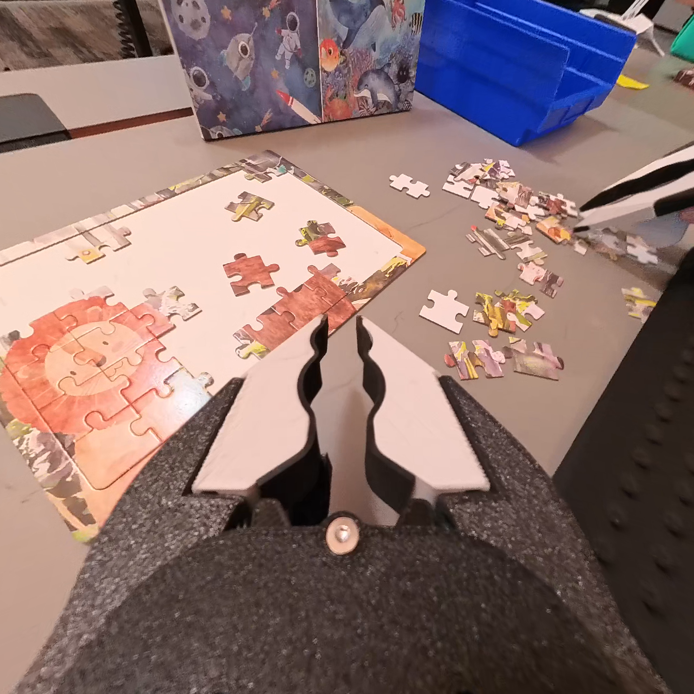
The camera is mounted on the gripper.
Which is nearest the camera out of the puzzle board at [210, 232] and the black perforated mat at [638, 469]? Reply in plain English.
The nearer to the camera, of the puzzle board at [210, 232] and the black perforated mat at [638, 469], is the black perforated mat.
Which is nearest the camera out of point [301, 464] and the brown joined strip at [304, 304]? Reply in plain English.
The nearer to the camera, of point [301, 464] and the brown joined strip at [304, 304], is point [301, 464].
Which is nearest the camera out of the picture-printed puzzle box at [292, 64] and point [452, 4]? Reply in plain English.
The nearer to the camera, of the picture-printed puzzle box at [292, 64] and point [452, 4], is the picture-printed puzzle box at [292, 64].
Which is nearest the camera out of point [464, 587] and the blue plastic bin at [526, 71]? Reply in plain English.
The nearer to the camera, of point [464, 587] and the blue plastic bin at [526, 71], is point [464, 587].
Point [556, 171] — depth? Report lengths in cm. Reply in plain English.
From the lens, point [556, 171] is about 38.6 cm away.
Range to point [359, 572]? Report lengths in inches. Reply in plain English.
The estimated depth of point [359, 572] from the camera is 1.9 in.
